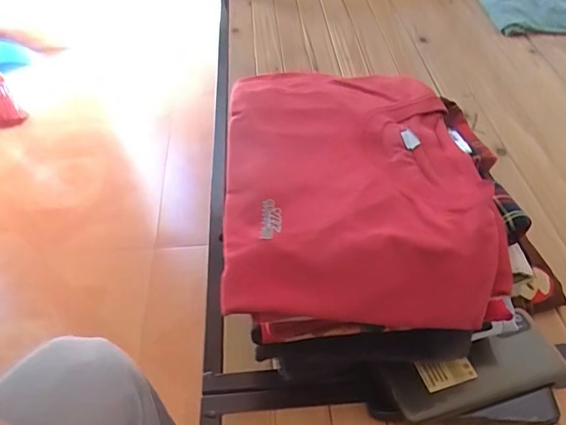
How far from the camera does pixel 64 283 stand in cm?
107.0

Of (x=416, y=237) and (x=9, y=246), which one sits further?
(x=9, y=246)

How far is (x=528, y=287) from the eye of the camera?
489 millimetres

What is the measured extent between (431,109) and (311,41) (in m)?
0.57

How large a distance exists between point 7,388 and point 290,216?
0.837 ft

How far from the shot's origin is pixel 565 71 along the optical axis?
808mm

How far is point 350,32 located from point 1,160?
100.7 cm

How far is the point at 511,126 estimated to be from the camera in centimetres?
72.2

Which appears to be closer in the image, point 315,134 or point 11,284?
point 315,134

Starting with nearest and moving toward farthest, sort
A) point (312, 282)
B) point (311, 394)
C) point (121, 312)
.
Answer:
1. point (312, 282)
2. point (311, 394)
3. point (121, 312)

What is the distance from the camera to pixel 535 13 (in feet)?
3.03

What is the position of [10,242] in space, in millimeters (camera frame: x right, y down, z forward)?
(-636, 70, 1111)

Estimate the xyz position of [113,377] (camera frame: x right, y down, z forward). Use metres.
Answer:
(-0.136, 0.132, 0.384)

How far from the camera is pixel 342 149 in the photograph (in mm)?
474

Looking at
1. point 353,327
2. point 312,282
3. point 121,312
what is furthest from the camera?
point 121,312

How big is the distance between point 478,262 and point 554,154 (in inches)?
16.70

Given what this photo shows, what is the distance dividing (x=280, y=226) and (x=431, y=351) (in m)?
0.17

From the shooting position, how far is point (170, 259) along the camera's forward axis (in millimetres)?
1030

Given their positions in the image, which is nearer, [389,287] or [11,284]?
[389,287]

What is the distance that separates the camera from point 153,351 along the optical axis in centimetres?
98.0

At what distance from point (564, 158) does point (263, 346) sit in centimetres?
51.9

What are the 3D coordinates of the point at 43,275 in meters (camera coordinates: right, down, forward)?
(-0.541, 0.143, 1.078)

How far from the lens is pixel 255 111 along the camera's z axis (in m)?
0.51
